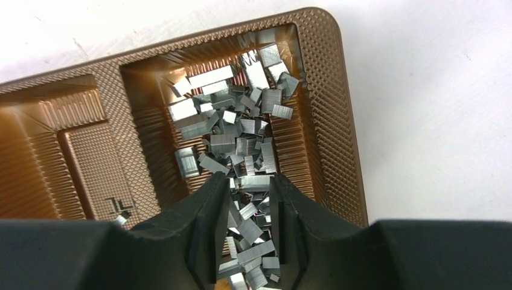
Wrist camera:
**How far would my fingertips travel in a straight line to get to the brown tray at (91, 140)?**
0.131 m, roughly.

